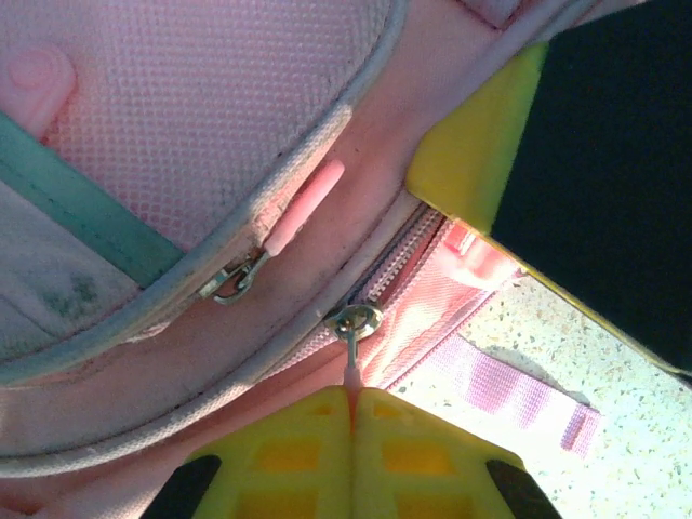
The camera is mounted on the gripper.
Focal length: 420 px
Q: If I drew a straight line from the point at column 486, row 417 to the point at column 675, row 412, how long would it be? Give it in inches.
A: Roughly 4.5 in.
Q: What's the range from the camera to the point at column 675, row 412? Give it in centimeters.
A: The depth is 22.9 cm.
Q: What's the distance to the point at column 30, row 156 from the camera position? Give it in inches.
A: It's 3.5 in away.
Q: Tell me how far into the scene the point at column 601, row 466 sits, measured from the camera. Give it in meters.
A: About 0.220 m from the camera.
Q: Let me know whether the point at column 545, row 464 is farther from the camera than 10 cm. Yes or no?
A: Yes.
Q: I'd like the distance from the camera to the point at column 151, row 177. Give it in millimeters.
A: About 90 mm.
